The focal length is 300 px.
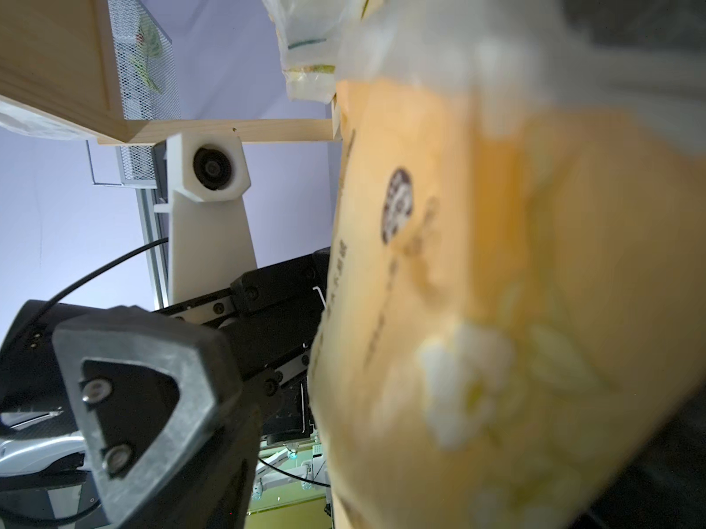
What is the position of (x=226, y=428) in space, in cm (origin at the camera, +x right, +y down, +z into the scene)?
(-3.5, 4.3, 8.5)

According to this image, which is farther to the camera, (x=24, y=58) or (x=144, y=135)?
(x=144, y=135)

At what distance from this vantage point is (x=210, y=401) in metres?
0.071

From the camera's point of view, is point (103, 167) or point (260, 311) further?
point (103, 167)

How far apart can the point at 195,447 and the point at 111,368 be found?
48mm

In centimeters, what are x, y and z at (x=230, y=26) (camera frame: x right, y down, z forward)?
(-24.8, -44.8, 59.1)

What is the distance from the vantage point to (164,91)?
1.757 ft

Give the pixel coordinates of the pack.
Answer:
(527, 274)

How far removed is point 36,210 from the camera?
608 millimetres

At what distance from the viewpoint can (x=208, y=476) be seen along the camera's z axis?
0.231 ft

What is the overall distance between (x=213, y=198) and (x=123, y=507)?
0.382 ft

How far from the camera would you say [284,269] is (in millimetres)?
177

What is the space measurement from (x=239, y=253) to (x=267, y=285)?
24 millimetres

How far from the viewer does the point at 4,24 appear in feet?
0.556

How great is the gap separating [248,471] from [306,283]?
0.105 meters

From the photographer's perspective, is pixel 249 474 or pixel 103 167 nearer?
pixel 249 474

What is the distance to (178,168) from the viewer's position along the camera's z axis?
13.9 cm

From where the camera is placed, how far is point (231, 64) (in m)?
0.605
